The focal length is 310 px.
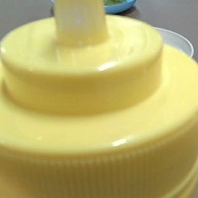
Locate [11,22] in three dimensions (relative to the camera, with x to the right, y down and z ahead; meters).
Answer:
(-0.174, -0.152, 0.659)

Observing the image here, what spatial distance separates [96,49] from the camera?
0.074m

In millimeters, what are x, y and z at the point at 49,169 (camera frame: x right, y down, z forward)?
(-11, 15, 68)

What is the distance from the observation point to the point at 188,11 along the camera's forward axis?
668mm

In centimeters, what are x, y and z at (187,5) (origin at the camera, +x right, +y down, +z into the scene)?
(20.5, -21.5, 71.0)

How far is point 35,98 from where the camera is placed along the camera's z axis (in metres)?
0.073

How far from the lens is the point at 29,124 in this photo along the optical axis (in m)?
0.071

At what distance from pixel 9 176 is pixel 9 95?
0.020 meters

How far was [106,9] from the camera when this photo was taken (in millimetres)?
660

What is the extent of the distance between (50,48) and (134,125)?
0.027 metres

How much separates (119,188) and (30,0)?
0.804 m

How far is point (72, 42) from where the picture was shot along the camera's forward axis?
0.075 m

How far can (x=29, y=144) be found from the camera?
6.7cm

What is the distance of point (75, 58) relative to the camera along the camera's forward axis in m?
0.071

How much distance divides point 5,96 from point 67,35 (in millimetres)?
21

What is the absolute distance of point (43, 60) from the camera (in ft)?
0.233
